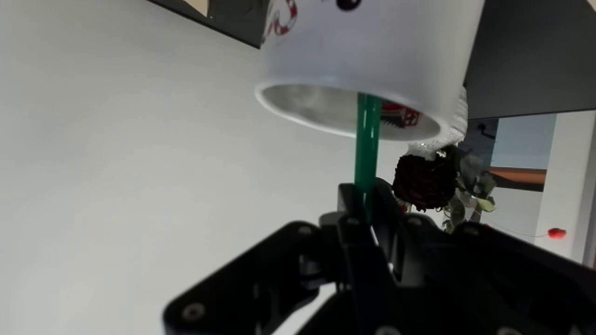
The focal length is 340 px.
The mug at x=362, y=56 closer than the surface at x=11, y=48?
yes
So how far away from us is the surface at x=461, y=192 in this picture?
34.6 cm
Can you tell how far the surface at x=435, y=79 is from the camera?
12.9 cm
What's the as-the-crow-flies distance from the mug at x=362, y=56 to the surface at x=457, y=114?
25.1 cm
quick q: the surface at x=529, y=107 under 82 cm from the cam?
yes
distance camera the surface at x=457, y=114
33.3 cm
